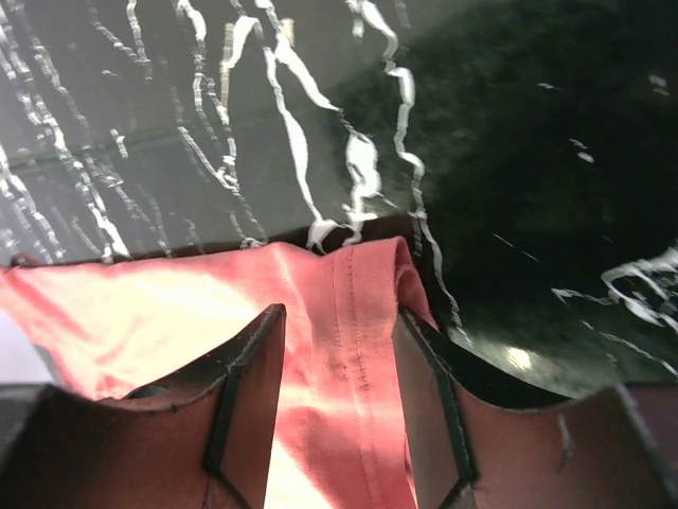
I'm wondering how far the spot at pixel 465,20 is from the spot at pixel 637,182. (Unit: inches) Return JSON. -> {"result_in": 2.2}
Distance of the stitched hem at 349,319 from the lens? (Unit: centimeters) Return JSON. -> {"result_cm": 14.9}
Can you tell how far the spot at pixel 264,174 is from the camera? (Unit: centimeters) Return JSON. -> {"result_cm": 16.7}
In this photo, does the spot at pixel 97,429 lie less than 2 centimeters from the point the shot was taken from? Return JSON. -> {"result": false}
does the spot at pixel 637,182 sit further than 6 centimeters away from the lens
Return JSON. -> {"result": true}
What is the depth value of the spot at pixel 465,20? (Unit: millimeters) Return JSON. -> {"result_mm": 101}
